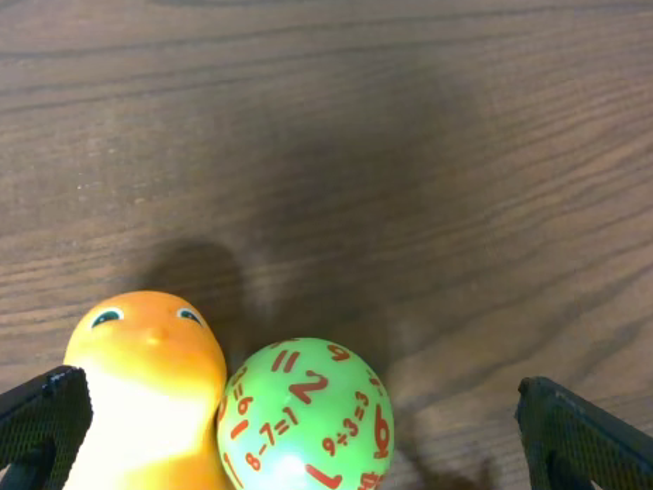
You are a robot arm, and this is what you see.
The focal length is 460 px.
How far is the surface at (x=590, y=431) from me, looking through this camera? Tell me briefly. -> 0.076 m.
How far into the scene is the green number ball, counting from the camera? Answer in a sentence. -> It's about 0.146 m away.
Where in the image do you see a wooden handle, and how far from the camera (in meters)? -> I don't see any wooden handle in this image.
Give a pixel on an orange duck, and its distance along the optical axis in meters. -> (x=147, y=392), 0.148 m
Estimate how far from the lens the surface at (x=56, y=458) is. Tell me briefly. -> Around 0.082 m.
